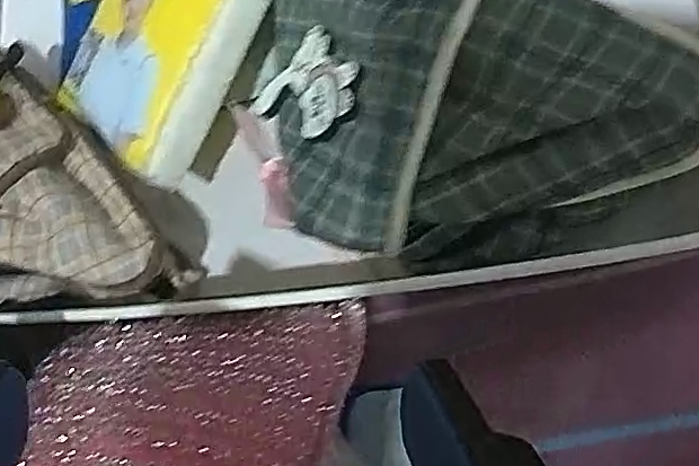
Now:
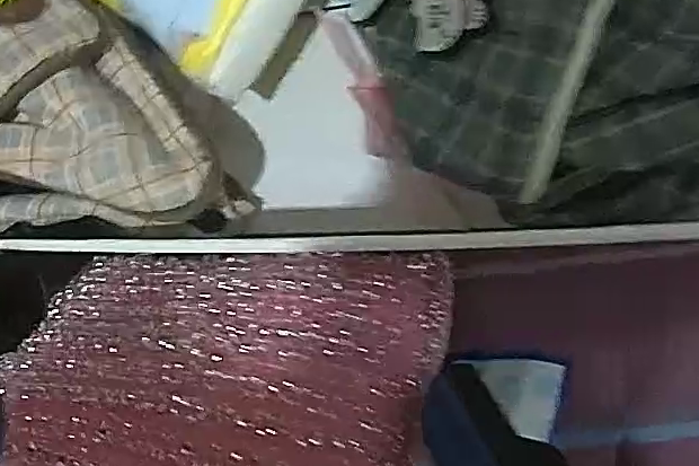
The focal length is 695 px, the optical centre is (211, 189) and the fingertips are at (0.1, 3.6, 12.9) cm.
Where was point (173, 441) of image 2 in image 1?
out of view
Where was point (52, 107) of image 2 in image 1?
[25, 202]
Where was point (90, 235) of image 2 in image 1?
[64, 307]
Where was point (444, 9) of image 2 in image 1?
[322, 99]
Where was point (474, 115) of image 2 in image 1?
[342, 189]
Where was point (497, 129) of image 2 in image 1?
[358, 199]
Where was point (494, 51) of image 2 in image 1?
[357, 133]
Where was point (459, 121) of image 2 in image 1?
[331, 195]
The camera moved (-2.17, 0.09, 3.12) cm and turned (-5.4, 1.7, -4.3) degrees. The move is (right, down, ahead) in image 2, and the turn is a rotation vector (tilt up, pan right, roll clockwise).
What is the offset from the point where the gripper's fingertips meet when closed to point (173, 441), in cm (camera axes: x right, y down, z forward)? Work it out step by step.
Same point in image 1: out of view, so can't triangulate
Depth ≈ 12.4 cm
Right of the camera ≈ -0.7 cm
Down from the camera ≈ 4.7 cm
Offset = (right, down, depth) − fingertips = (-0.7, 4.7, 12.4) − (0.1, 3.6, 12.9) = (-0.8, 1.1, -0.5) cm
Is that point where the fingertips would close? yes
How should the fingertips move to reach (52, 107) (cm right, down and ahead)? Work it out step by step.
Same point in image 1: (25, 202)
Lens distortion: small
Corrected for the turn = (25, 202) rotated by (5.4, -1.7, 4.3) degrees = (4, 121)
Parallax in x = 4 − 52 = -48 px
Pixels from centre = 4 − 211 = -207 px
Depth = (focal length × move right − pixels from centre × move ahead) ÷ parallax = (695 × (-2.17) − (-207) × 3.12) ÷ (-48) = (-1508.15 − (-645.84)) ÷ (-48) = -862.31 ÷ (-48) = 18.0 cm
Right of the camera = (x − centre x) × depth ÷ focal length = (52 − 211) × 18.0 ÷ 695 = -4.1 cm
Down from the camera = (y − centre y) × depth ÷ focal length = (107 − 189) × 18.0 ÷ 695 = -2.1 cm
Offset = (right, down, depth) − fingertips = (-4.1, -2.1, 18.0) − (0.1, 3.6, 12.9) = (-4.2, -5.7, 5.1) cm
Is that point where the fingertips would close? no
